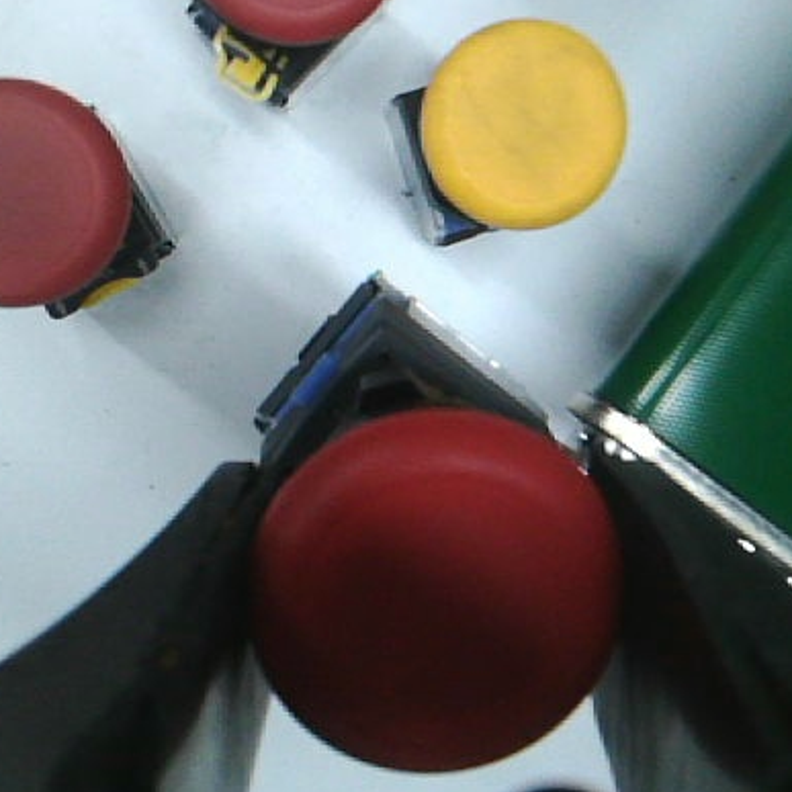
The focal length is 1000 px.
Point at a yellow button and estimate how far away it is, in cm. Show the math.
Location: (524, 109)
Endpoints: (522, 19), (522, 228)
Size in pixels = 228 − 19 = 209 px
Real size ≈ 3.8 cm
Distance = focal length × real size ÷ size in pixels = 1000 × 3.8 ÷ 209 = 18.2 cm
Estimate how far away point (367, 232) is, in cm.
25.2
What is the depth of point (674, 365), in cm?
19.4
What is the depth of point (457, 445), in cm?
10.3
